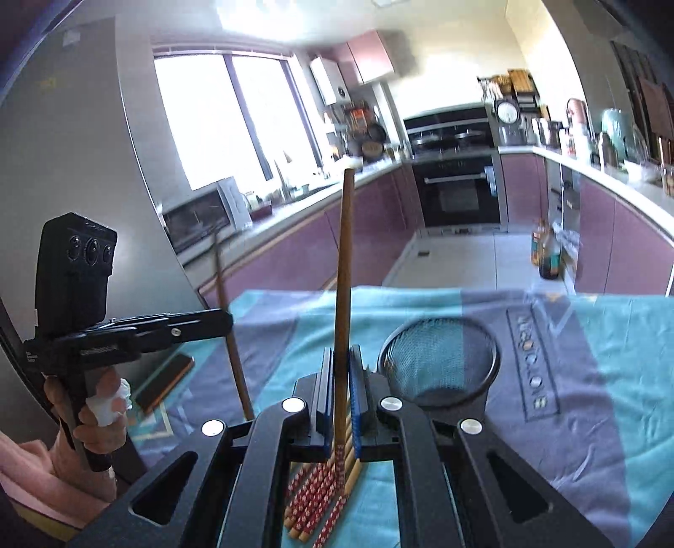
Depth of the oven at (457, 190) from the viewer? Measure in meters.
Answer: ~2.062 meters
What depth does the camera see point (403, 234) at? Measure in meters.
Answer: ~2.208 meters
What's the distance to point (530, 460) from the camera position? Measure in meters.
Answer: ~0.138 meters
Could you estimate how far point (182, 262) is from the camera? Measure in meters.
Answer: ~0.824 meters
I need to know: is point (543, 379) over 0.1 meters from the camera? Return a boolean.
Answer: true
